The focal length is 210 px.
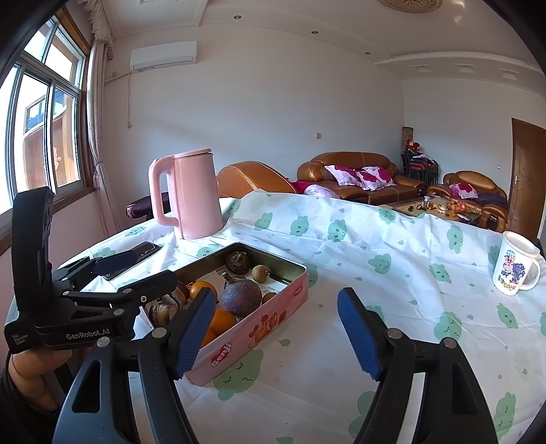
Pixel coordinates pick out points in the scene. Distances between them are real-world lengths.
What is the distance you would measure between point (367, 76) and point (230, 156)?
3.041 metres

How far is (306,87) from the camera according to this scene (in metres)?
2.468

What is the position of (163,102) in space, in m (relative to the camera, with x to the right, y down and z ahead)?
(-1.276, -1.512, 1.784)

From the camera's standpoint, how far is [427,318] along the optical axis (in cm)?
21.1

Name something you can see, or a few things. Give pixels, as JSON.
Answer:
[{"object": "mug", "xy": [515, 263]}]

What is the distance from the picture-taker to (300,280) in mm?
257

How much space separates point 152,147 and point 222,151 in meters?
0.853

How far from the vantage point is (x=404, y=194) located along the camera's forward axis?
2.584 meters

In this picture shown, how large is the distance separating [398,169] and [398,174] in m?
0.569

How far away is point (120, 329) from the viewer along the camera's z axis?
0.298 ft

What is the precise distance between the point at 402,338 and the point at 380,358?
15mm

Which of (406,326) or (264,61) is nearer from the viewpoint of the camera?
(406,326)

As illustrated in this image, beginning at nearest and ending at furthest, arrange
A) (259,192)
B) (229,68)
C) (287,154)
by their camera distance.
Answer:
(259,192) → (229,68) → (287,154)

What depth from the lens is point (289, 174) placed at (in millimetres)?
2814

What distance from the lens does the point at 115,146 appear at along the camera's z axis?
168.3 centimetres

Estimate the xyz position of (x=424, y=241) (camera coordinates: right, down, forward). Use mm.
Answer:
(313, 13, 363)

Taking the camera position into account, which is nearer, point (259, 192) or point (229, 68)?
point (259, 192)

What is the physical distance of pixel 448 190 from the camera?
7.907 ft
